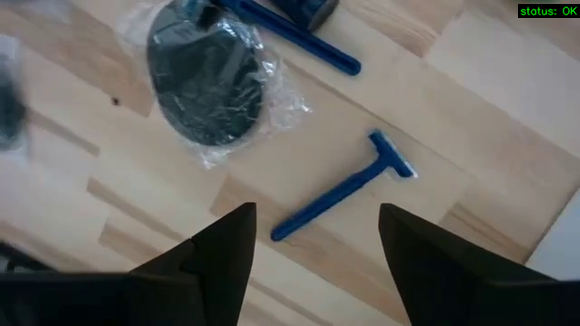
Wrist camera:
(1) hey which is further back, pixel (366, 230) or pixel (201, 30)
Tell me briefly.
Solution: Pixel (366, 230), by depth.
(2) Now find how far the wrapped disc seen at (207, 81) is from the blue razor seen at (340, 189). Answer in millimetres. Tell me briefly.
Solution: Around 119mm, point to point.
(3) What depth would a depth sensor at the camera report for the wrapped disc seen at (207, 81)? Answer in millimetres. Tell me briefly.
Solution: Looks like 202mm.
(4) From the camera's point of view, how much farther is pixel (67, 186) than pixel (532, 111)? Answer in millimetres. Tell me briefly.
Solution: Looks like 67mm.
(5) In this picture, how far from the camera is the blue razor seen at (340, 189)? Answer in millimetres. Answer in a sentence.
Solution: I'd estimate 212mm.
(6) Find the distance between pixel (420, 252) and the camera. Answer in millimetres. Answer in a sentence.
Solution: That's 78mm.
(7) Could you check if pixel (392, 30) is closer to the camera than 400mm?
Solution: Yes
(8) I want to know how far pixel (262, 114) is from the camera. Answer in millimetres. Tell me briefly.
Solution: Approximately 210mm.
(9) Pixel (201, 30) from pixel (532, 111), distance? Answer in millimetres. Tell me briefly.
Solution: approx 221mm
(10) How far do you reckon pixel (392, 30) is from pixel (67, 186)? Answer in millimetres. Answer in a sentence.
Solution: I'd say 288mm.
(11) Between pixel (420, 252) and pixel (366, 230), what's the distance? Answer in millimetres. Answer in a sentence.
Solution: They're about 153mm apart.
